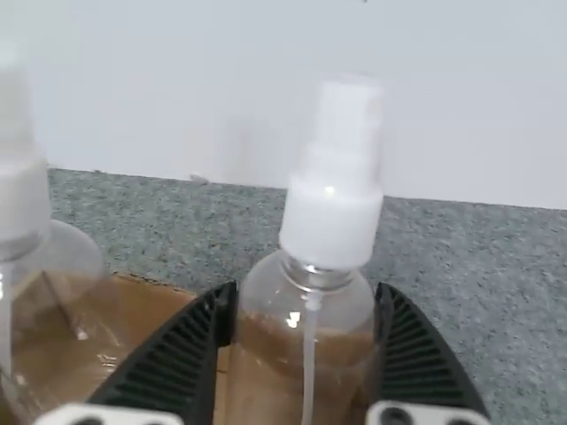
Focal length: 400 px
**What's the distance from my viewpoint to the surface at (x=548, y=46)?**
12.3 inches

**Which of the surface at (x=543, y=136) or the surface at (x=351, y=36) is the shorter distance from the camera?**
The surface at (x=351, y=36)

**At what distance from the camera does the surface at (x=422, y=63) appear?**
12.8 inches

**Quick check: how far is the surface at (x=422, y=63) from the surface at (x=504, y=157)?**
5.1 inches

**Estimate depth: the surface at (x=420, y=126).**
14.3 inches

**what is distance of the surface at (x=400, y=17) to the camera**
11.9 inches

